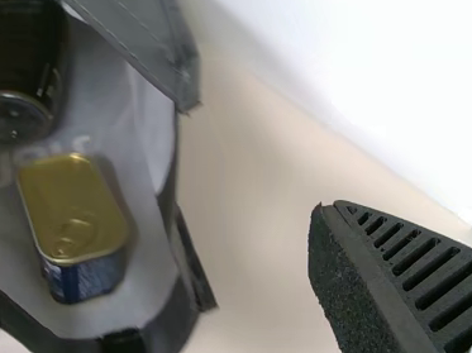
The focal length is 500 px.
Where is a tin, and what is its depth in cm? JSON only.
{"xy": [80, 229], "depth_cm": 31.4}
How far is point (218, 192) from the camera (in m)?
0.406
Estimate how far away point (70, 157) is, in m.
0.357
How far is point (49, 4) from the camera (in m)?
0.443
